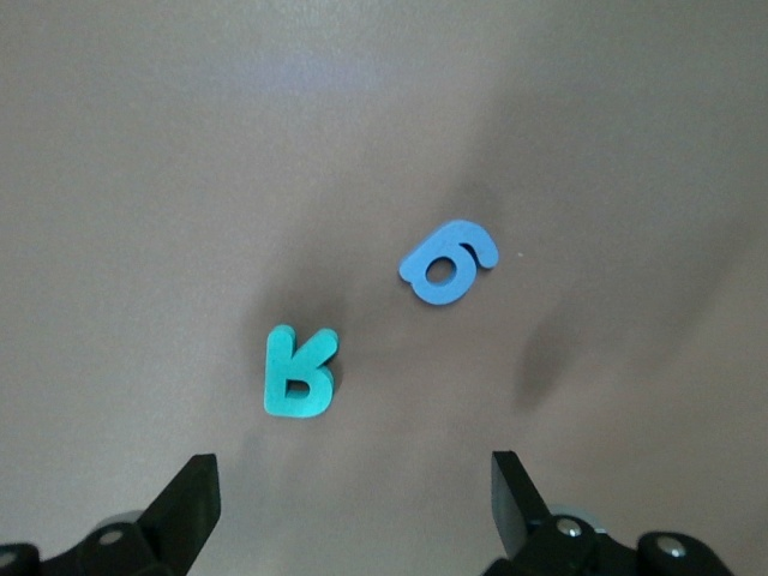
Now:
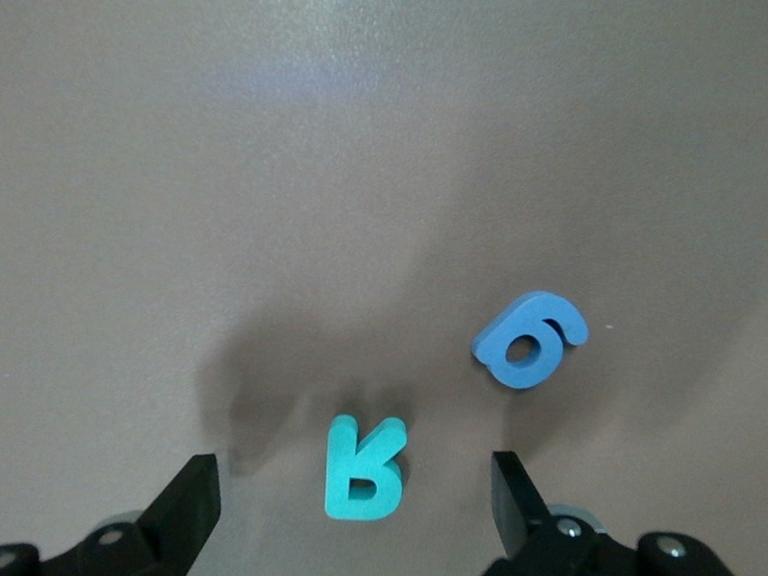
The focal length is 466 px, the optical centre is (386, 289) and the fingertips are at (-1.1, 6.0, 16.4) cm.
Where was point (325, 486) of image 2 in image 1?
[264, 386]
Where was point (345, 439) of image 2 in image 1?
[282, 346]
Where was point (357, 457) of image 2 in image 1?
[293, 361]
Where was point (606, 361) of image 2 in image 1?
[516, 285]
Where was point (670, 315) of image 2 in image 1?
[572, 246]
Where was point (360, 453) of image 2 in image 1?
[296, 357]
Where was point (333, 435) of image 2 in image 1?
[271, 341]
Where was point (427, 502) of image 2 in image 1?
[357, 404]
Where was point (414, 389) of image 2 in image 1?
[346, 302]
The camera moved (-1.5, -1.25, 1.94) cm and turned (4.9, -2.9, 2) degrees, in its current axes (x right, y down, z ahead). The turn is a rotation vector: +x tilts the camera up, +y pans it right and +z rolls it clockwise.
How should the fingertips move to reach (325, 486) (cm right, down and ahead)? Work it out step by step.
Same point in image 1: (264, 386)
Lens distortion: small
With the camera's turn undone = (264, 386) rotated by (-4.9, 2.9, -2) degrees = (291, 431)
Parallax in y = 431 - 486 = -55 px
Pixels from centre = 431 - 289 = 142 px
Depth = (focal length * move down - pixels from centre * move ahead) / parallax = (466 * (-1.25) - 142 * 1.94) / (-55) = (-582.5 - 275.48) / (-55) = -857.98 / (-55) = 15.6 cm
Right of the camera = (x - centre x) * depth / focal length = (325 - 386) * 15.6 / 466 = -2.0 cm
Down from the camera = (y - centre y) * depth / focal length = (486 - 289) * 15.6 / 466 = 6.6 cm
From the fingertips = (right, down, depth) - fingertips = (-2.0, 6.6, 15.6) - (-1.1, 6.0, 16.4) = (-0.9, 0.6, -0.8) cm
If I closed now, would that point be between the fingertips? yes
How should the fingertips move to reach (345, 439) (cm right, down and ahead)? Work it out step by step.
Same point in image 1: (282, 346)
Lens distortion: small
With the camera's turn undone = (282, 346) rotated by (-4.9, 2.9, -2) degrees = (308, 389)
Parallax in y = 389 - 439 = -50 px
Pixels from centre = 389 - 289 = 100 px
Depth = (focal length * move down - pixels from centre * move ahead) / parallax = (466 * (-1.25) - 100 * 1.94) / (-50) = (-582.5 - 194) / (-50) = -776.5 / (-50) = 15.5 cm
Right of the camera = (x - centre x) * depth / focal length = (345 - 386) * 15.5 / 466 = -1.4 cm
Down from the camera = (y - centre y) * depth / focal length = (439 - 289) * 15.5 / 466 = 5.0 cm
From the fingertips = (right, down, depth) - fingertips = (-1.4, 5.0, 15.5) - (-1.1, 6.0, 16.4) = (-0.3, -1.0, -0.9) cm
If I closed now, would that point be between the fingertips? maybe
